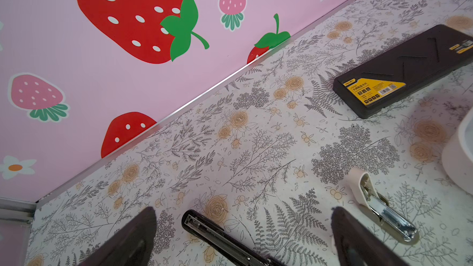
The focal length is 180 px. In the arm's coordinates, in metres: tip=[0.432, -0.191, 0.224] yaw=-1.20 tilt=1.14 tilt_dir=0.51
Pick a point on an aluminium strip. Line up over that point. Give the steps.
Aluminium strip: at (207, 91)
Going straight down, the gripper lands at: (286, 244)
Offset right in the image ≈ -0.164 m
Offset up in the image ≈ 0.324 m
Image right, in the arm's axes = (cos(yaw), sin(yaw)) = (cos(-1.20), sin(-1.20)) = (0.362, -0.932)
Image up, in the arm's axes = (-sin(yaw), cos(yaw)) = (0.932, 0.362)
Move = offset right × image right + offset up × image up = -0.164 × (0.362, -0.932) + 0.324 × (0.932, 0.362) = (0.243, 0.270) m
New position = tip + move = (0.432, -0.191) + (0.243, 0.270) = (0.675, 0.079) m
Distance to move = √(0.243² + 0.270²) = 0.363 m
Lined up before the move (within 0.02 m)? 0.363 ≥ 0.02, so no
